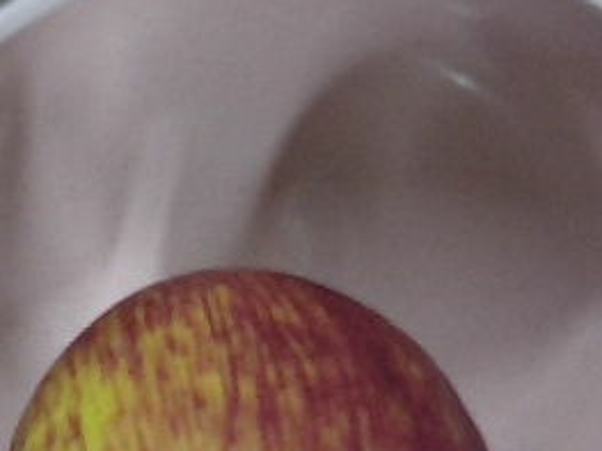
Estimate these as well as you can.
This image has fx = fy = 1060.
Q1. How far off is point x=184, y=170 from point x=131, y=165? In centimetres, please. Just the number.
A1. 1.1

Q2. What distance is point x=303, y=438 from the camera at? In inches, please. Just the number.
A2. 5.1

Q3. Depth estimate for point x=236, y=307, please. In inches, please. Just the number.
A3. 5.7

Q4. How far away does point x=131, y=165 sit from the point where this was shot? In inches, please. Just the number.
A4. 7.8

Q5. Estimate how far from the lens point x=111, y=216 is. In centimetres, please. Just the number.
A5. 20.2

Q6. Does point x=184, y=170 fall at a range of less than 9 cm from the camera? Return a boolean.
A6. False

